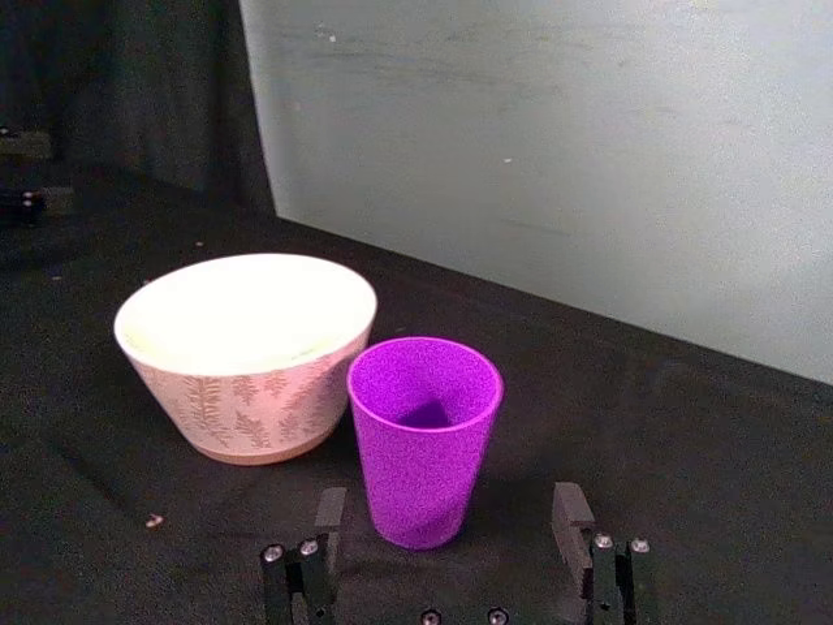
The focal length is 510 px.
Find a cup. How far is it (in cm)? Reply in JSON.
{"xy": [426, 396], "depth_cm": 25.7}
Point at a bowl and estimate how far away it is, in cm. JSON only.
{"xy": [244, 344], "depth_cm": 33.8}
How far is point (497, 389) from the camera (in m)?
0.21
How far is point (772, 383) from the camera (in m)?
0.36
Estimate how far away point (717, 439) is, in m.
0.32
